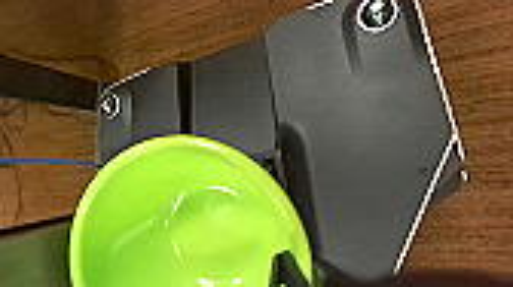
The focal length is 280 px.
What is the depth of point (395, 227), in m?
0.35
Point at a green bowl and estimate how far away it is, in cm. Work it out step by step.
Position in the image: (187, 218)
Endpoints: (77, 210), (294, 210)
Apparent size = 294 - 77 = 217 px
Physical size: about 11.9 cm
Distance from the camera = focal length * physical size / apparent size = 280 * 11.9 / 217 = 15.4 cm
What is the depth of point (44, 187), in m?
1.01
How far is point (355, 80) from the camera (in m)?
0.40
